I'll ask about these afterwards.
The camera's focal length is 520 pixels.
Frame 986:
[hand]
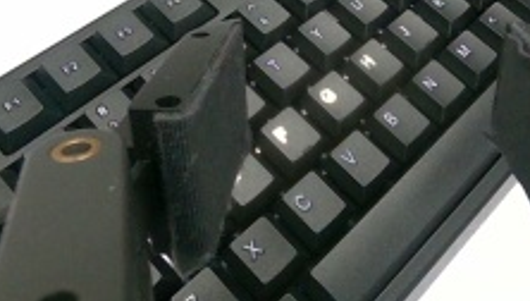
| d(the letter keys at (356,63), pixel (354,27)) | 0.7 inches |
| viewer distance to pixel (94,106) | 6.1 inches |
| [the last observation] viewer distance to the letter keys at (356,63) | 6.4 inches |
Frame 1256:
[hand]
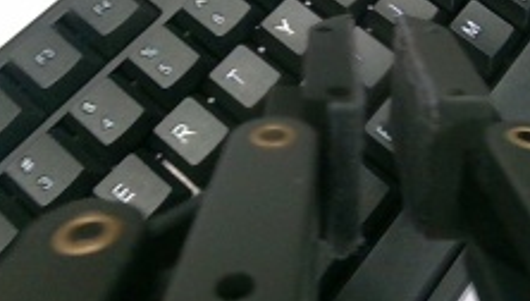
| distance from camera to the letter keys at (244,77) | 5.1 inches |
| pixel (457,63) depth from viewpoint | 3.3 inches |
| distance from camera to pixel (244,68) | 5.2 inches |
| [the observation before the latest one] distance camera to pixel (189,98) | 3.3 inches |
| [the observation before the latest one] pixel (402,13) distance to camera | 6.9 inches |
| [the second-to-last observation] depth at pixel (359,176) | 5.8 inches |
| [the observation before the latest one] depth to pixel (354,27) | 6.7 inches |
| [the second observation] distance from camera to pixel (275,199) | 2.5 inches |
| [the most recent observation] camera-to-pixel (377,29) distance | 5.3 inches |
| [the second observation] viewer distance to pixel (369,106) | 5.0 inches |
